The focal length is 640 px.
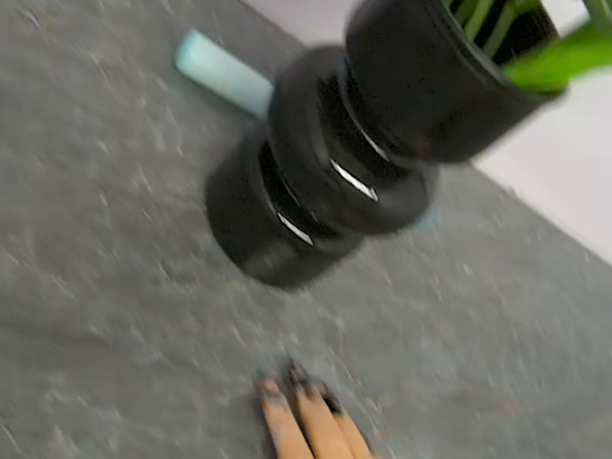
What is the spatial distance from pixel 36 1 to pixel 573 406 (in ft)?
1.524

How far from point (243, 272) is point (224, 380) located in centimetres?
6.4

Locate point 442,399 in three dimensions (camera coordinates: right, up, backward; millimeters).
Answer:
(88, -105, -426)

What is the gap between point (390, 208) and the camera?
1.058 feet

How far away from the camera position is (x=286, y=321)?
37.8 centimetres

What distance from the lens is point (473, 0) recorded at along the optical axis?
279mm

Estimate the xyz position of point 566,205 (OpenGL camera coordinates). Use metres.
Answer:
(0.242, 0.019, -0.629)

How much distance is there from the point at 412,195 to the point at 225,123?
0.147 m

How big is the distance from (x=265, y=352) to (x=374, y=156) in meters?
0.122

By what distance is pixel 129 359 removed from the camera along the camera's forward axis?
1.008 feet

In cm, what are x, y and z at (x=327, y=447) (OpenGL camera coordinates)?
(1.0, -10.3, -32.1)

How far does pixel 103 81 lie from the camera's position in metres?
0.376

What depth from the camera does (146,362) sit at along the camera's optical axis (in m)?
0.312

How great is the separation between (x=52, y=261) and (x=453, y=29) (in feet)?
0.674

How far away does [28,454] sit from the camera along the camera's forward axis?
260 mm

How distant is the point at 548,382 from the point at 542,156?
0.195 metres

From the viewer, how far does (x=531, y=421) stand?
472 mm

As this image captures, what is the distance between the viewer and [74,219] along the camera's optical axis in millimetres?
324
